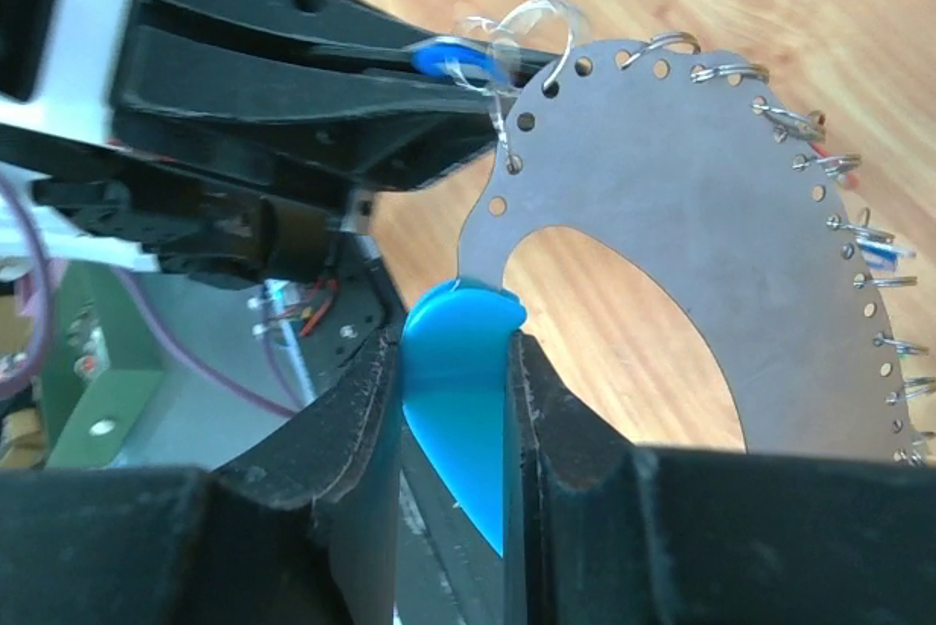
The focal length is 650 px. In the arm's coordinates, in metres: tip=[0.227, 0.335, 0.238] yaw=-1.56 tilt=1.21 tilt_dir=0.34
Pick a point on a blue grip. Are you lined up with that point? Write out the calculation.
Blue grip: pixel (459, 411)
Spot straight below the gripper: (741, 378)
Error right in the picture ≈ 0.007 m (as if seen from straight overhead; perspective puts the point's pixel left of the landing spot)
Error up in the picture ≈ -0.014 m
Picture right, in the arm's axes = (cos(yaw), sin(yaw)) = (cos(-1.56), sin(-1.56)) = (0.011, -1.000)
Picture up, in the arm's axes = (-sin(yaw), cos(yaw)) = (1.000, 0.011)
Move = error right × picture right + error up × picture up = 0.007 × (0.011, -1.000) + (-0.014) × (1.000, 0.011) = (-0.014, -0.007) m
New position = tip + move = (0.227, 0.335) + (-0.014, -0.007) = (0.213, 0.328) m
Length of the move = √((-0.014)² + (-0.007)²) = 0.016 m
Lined up (within 0.02 m)? 0.016 < 0.02, so yes
